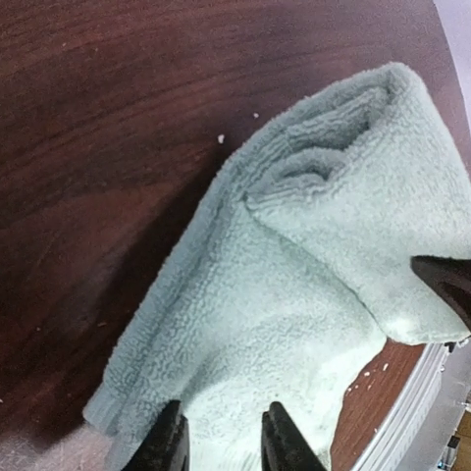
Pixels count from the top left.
Should the hand be moved left or right to match up with the towel near (287,284)? Tell me briefly. Right, that's it.
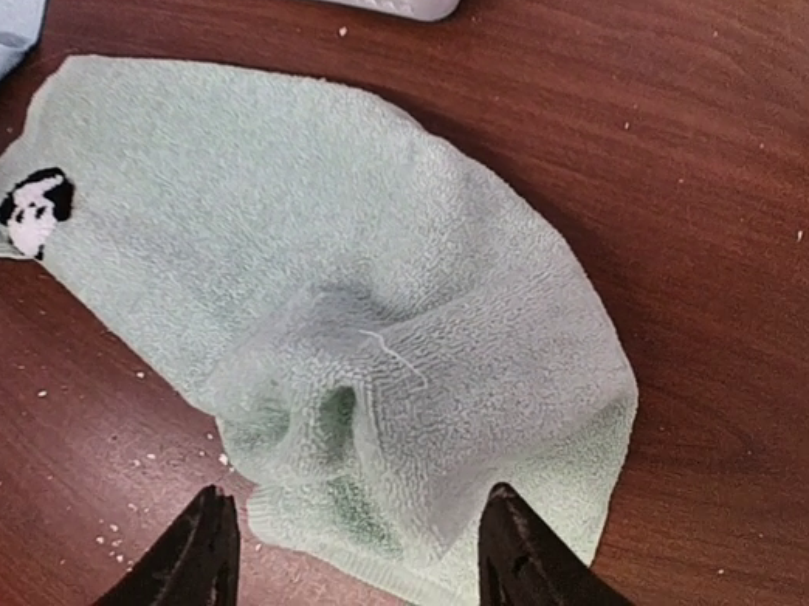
Should the hand be moved left or right to match up with the towel near (395,343)? Tell me briefly. Right, that's it.
